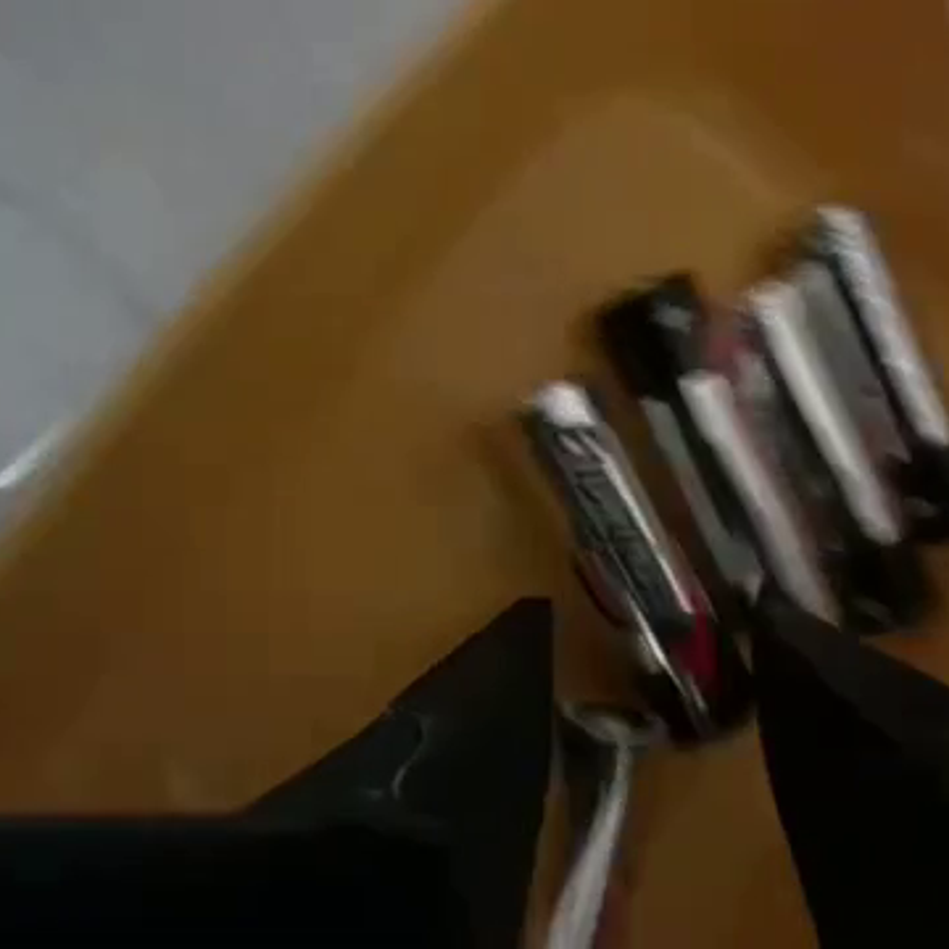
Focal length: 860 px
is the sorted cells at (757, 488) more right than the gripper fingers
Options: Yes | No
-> Yes
